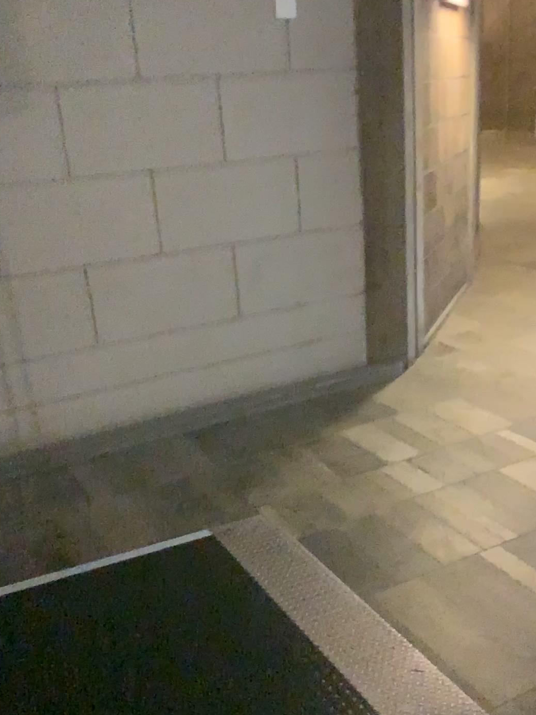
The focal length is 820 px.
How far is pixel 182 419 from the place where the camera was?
13.9 ft

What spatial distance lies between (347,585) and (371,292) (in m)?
2.29

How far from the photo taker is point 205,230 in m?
4.14

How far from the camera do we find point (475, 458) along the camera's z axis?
3541 mm

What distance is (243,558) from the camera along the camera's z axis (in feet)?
9.52

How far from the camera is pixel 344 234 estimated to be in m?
4.52

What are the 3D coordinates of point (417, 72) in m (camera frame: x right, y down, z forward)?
(0.81, -1.55, 4.46)

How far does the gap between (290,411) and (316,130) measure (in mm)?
1474

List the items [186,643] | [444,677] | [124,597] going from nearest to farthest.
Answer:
[444,677] → [186,643] → [124,597]

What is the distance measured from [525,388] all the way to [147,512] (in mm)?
2121

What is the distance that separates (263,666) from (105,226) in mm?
2307

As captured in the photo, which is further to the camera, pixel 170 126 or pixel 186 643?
pixel 170 126

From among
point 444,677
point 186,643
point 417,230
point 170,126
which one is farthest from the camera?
point 417,230

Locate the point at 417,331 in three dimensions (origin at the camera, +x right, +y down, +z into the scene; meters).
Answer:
(0.90, -0.16, 4.89)

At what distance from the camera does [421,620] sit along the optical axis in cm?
251

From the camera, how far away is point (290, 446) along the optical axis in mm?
3812

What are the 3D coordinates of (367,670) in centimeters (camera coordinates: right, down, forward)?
(28, 89, 229)

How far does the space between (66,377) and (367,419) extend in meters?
1.49

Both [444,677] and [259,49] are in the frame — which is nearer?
[444,677]

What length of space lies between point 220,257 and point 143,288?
436 mm

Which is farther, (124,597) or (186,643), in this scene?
(124,597)

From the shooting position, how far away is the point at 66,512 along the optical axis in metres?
3.36

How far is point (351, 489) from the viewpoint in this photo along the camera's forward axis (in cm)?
336
